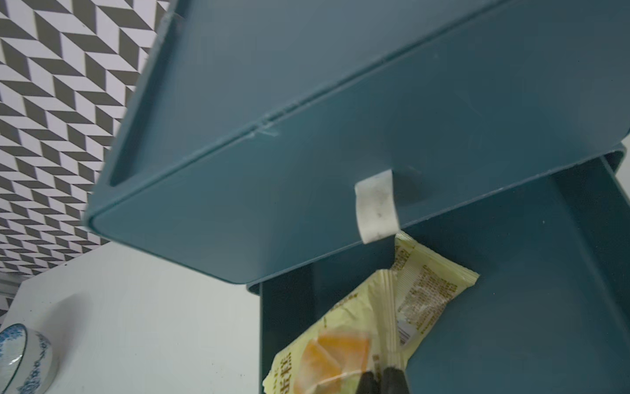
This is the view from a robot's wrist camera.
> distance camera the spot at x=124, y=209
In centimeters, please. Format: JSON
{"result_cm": 10.6}
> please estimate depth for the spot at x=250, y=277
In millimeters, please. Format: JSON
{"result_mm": 153}
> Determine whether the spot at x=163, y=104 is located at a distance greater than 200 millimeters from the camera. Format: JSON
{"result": false}
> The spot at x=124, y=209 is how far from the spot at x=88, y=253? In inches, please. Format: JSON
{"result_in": 22.8}
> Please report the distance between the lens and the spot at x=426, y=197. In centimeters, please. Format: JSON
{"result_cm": 11.7}
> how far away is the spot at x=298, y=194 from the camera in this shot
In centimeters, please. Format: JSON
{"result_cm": 10.9}
